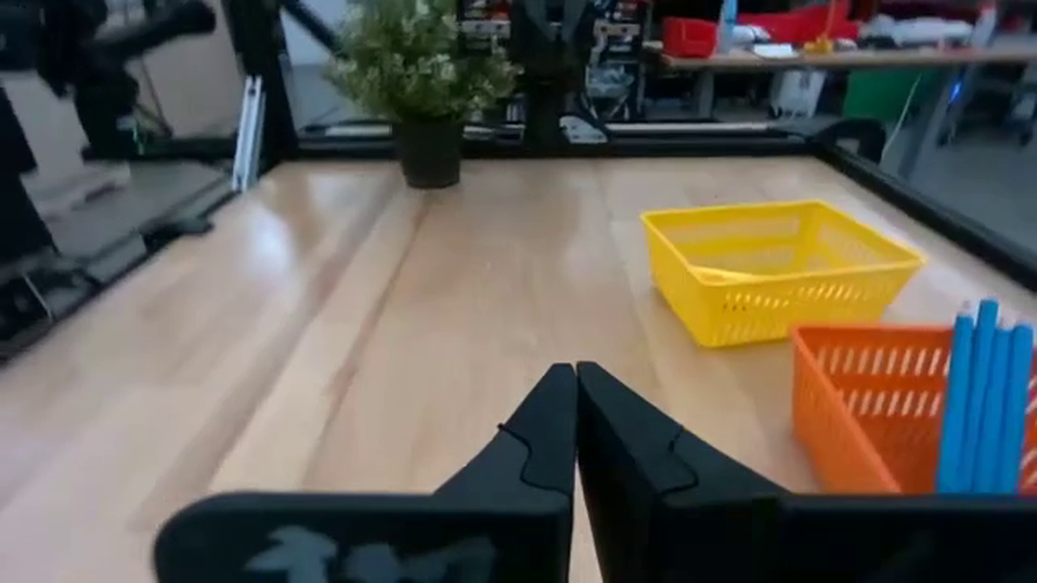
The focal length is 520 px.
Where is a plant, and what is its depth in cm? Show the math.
Pixel: (401, 70)
Edge pixels: (331, 60), (506, 60)
Size in the image = 506 - 331 = 175 px
Actual size ~ 18.4 cm
Distance from the camera = focal length * actual size / size in the image = 520 * 18.4 / 175 = 54.7 cm
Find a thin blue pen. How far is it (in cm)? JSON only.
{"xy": [989, 306], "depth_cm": 25.5}
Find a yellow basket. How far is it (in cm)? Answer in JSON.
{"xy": [833, 280], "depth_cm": 31.6}
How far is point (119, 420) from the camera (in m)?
0.291
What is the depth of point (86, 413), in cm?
29.6
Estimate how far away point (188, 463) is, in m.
0.265
